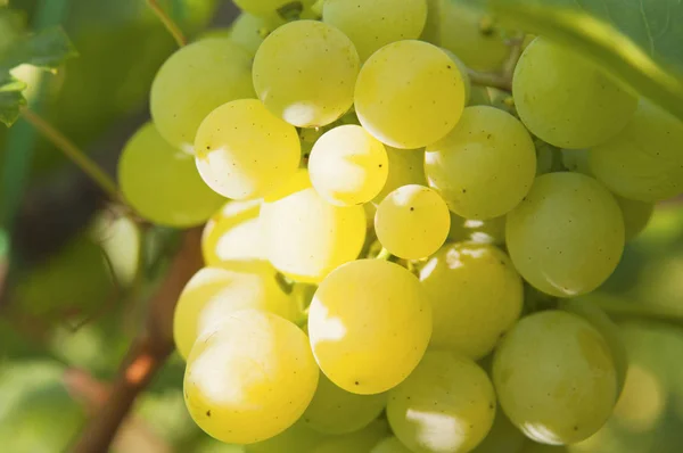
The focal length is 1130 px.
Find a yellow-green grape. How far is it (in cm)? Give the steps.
Position in the image: (249, 377)
Edge pixels: (199, 427), (298, 328)
Span in pixels = sqrt((298 - 199)^2 + (427 - 328)^2) = 140 px
Actual span ≈ 1.6 cm
Depth = focal length * actual span / span in pixels = 1130 * 1.6 / 140 = 12.9 cm
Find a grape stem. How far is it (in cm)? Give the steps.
Position in the image: (72, 153)
Edge pixels: (23, 107), (120, 197)
Span in pixels = sqrt((120 - 23)^2 + (197 - 107)^2) = 132 px
Actual span ≈ 2.1 cm
Depth = focal length * actual span / span in pixels = 1130 * 2.1 / 132 = 18.0 cm
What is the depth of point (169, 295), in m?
0.186
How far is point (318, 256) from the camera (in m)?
0.140
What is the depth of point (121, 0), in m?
0.226
